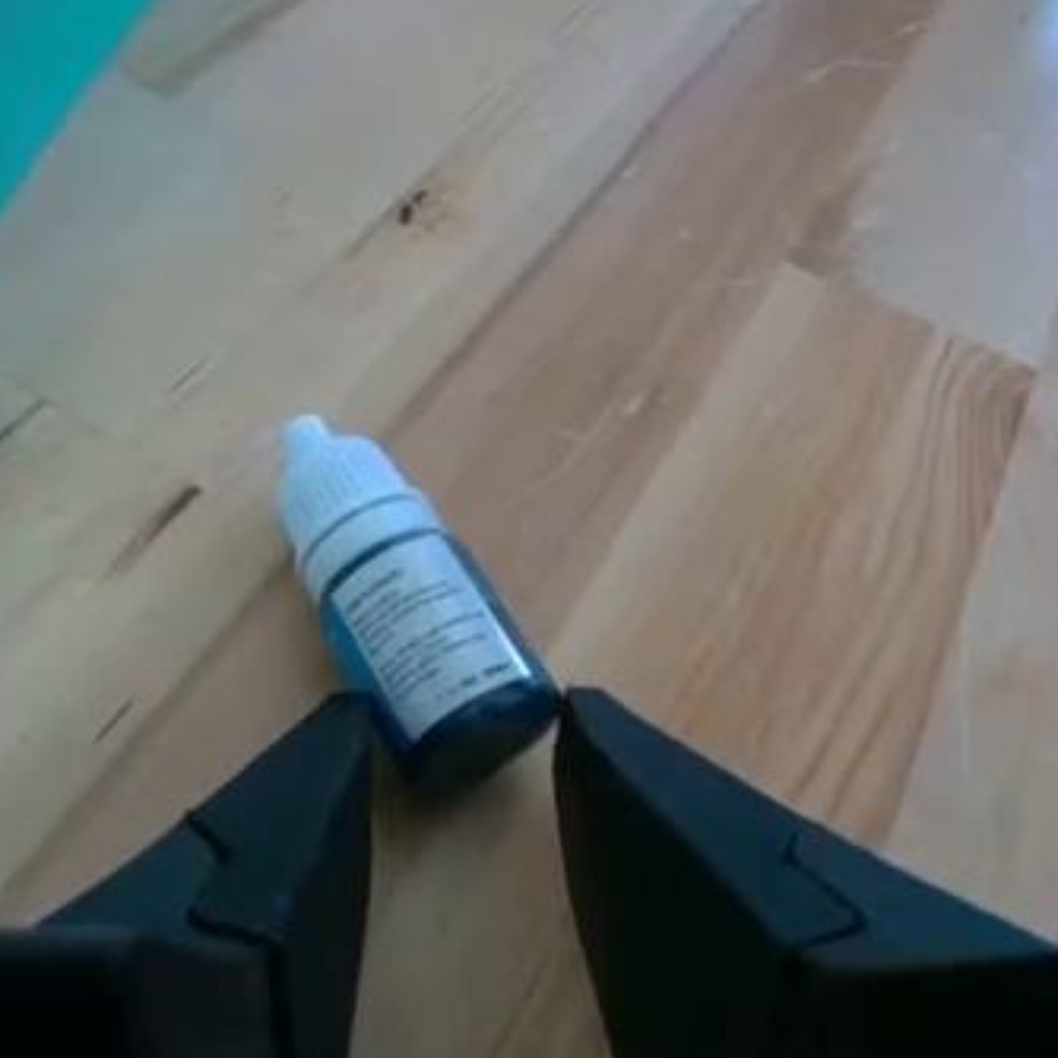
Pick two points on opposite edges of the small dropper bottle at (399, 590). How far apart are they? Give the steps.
True size ≈ 1.8 cm
Edges: (327, 639), (462, 549)
Size in the image = √((462 - 327)² + (639 - 549)²) = 162 px
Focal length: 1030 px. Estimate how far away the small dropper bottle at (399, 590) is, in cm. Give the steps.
Depth = focal length × true size / size in the image = 1030 × 1.8 / 162 = 11.4 cm
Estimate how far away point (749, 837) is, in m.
0.07
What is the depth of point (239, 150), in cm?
18.1
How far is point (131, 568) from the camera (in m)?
0.13
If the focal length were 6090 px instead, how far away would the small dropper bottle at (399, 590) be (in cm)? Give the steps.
Depth = focal length × true size / size in the image = 6090 × 1.8 / 162 = 67.7 cm
